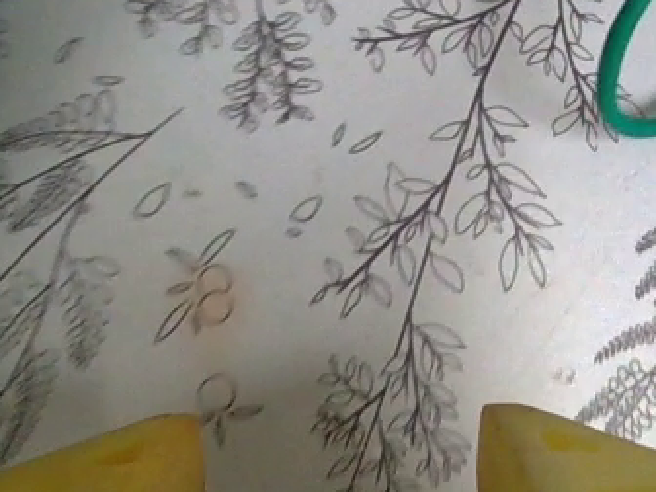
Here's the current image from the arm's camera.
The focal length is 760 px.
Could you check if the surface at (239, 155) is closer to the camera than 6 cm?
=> No
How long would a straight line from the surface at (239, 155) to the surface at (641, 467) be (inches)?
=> About 2.8 in, straight-line.
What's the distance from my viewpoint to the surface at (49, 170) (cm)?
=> The depth is 11.5 cm.
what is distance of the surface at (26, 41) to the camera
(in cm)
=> Around 11.6 cm.
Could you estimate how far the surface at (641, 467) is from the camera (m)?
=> That's 0.076 m.
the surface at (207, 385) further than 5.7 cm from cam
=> Yes
